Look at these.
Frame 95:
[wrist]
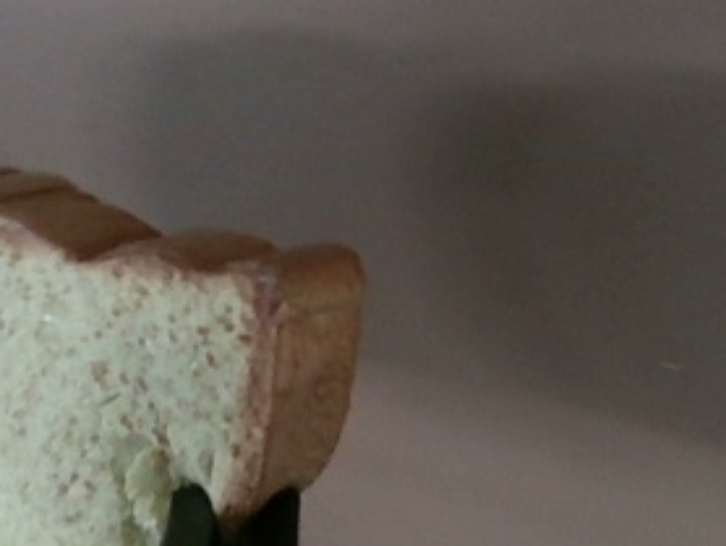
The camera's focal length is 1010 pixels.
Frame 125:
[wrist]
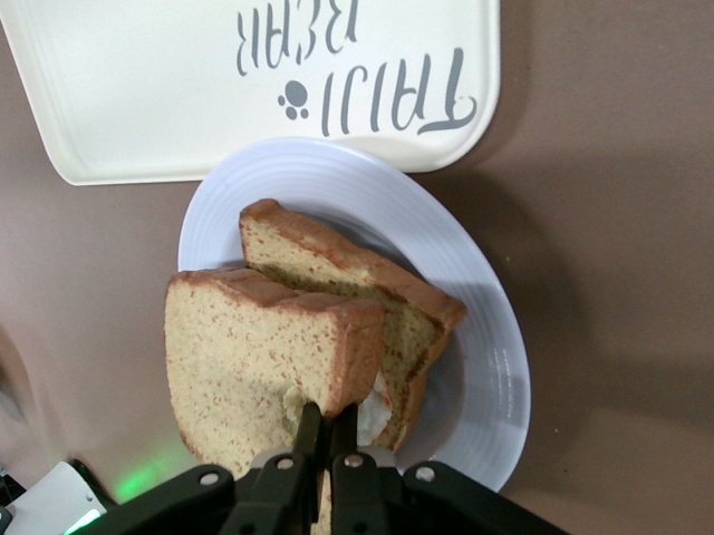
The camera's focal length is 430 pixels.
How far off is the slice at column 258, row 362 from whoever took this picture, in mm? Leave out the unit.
171

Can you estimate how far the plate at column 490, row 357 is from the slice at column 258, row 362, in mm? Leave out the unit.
93

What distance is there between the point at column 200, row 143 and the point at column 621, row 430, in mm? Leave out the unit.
278

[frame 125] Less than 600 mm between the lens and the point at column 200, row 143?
yes

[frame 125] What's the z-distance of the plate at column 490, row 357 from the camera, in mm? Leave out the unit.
176

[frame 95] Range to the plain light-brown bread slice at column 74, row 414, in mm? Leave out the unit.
171

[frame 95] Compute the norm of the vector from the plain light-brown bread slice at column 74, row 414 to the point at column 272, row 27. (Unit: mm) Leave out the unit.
161

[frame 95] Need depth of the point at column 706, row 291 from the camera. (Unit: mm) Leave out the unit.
279

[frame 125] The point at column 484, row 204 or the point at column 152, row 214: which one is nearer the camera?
point at column 484, row 204

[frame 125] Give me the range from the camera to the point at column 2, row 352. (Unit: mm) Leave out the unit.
699

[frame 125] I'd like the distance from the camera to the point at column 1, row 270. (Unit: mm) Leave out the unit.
564

